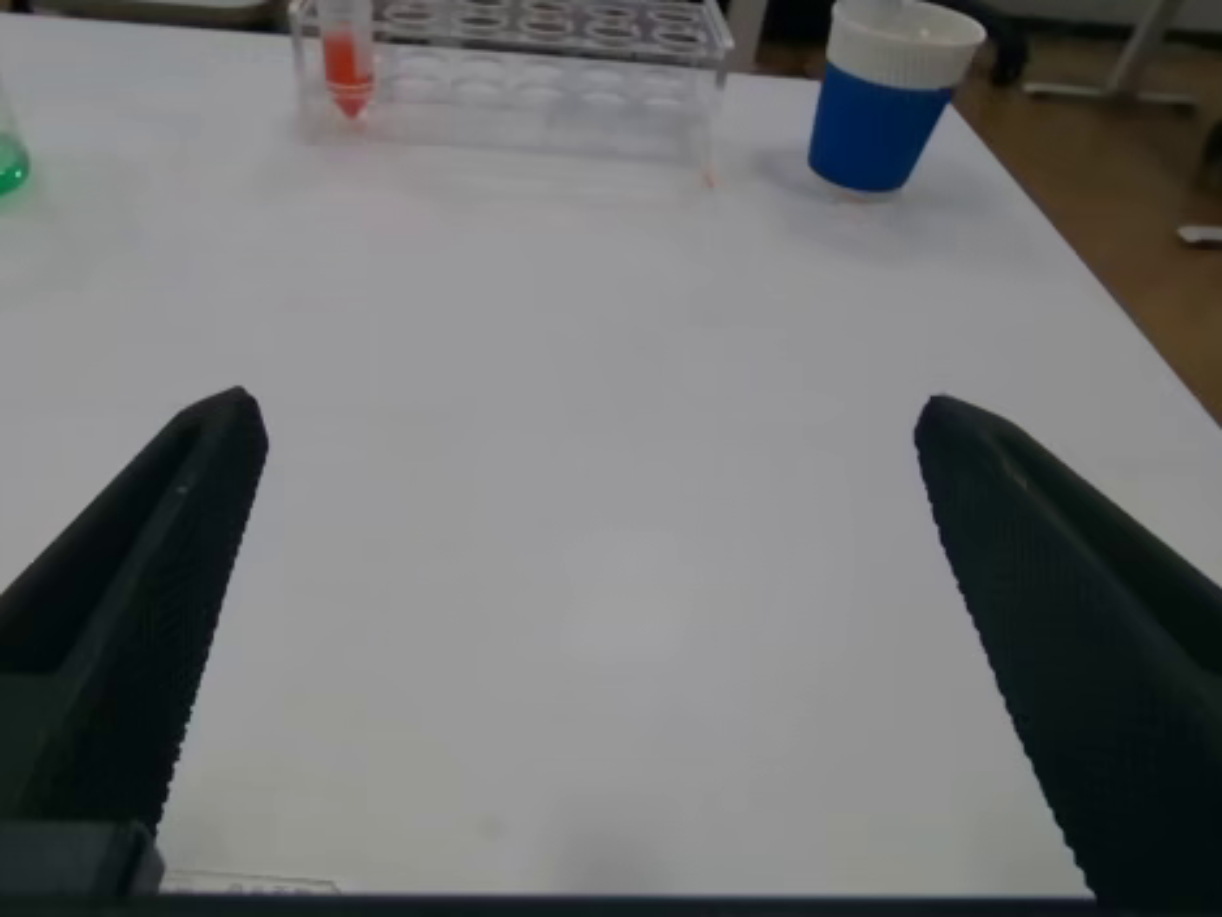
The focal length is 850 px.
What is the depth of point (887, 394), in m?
0.362
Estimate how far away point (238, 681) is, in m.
0.246
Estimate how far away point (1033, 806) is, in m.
0.237
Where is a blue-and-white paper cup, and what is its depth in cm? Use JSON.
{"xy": [902, 42], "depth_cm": 41.5}
